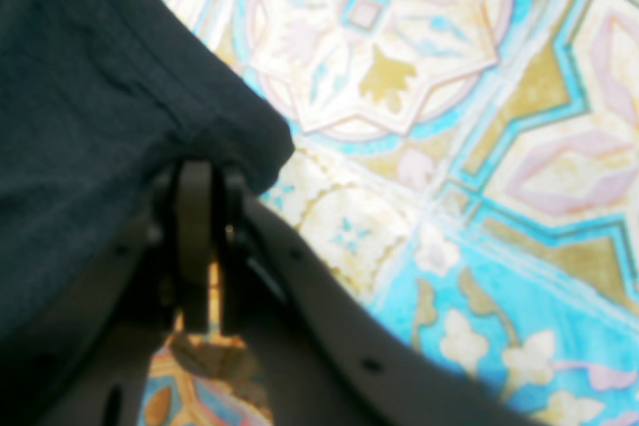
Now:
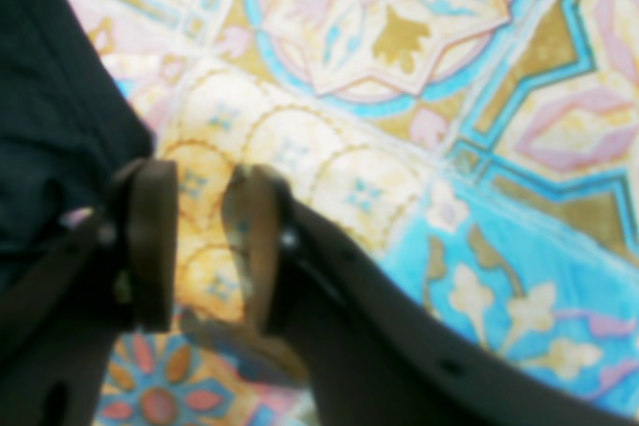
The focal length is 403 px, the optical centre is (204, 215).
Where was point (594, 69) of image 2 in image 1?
[588, 111]
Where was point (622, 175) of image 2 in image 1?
[620, 220]
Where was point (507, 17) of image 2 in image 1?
[495, 59]
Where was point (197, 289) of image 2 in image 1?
hidden
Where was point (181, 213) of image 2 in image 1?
hidden
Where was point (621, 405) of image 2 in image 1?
out of view
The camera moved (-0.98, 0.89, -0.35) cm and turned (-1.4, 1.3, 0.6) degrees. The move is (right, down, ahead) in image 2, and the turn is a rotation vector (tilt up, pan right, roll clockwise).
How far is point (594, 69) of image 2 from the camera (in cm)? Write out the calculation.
Match in image 1: (588, 111)
Lens distortion: too large to triangulate
Depth by eye ≈ 11.7 cm
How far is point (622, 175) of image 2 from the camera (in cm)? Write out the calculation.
Match in image 1: (620, 220)
Lens distortion: too large to triangulate
Depth by eye ≈ 11.7 cm
